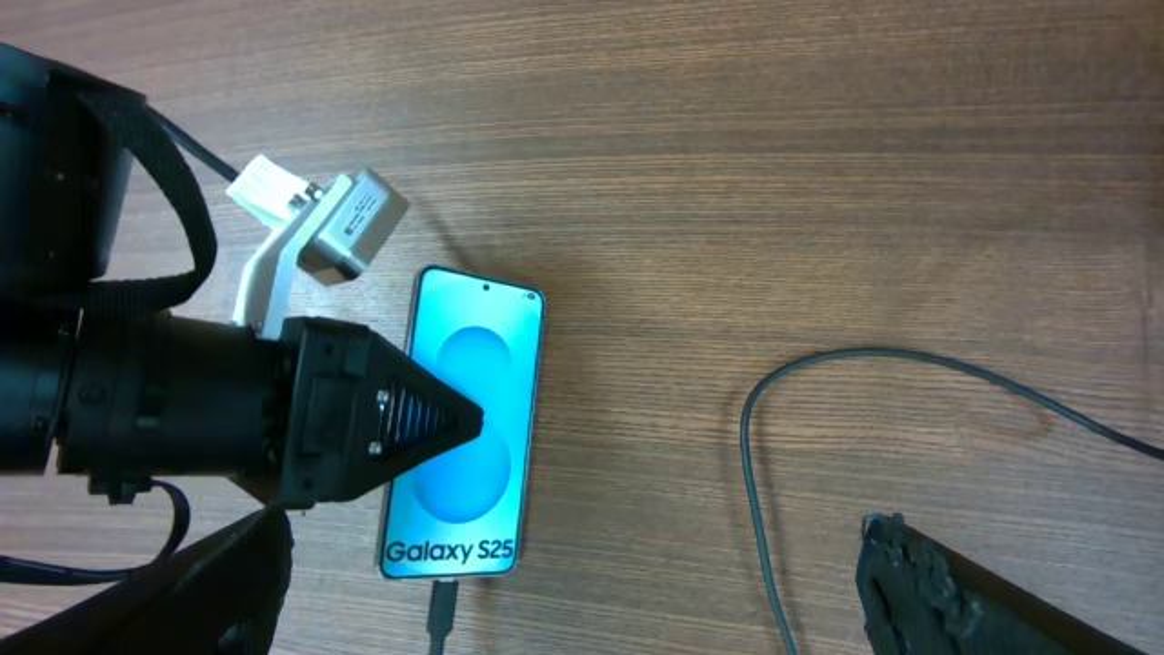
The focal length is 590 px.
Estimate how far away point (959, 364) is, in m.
0.276
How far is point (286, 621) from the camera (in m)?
0.319
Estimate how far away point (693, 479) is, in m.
0.291
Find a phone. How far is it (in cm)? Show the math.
Pixel: (455, 501)
Edge pixels: (445, 576), (484, 278)
Apparent size = √((484 - 445)² + (576 - 278)²) = 301 px
Actual size ≈ 14.4 cm
Depth = focal length × actual size / apparent size = 590 × 14.4 / 301 = 28.2 cm
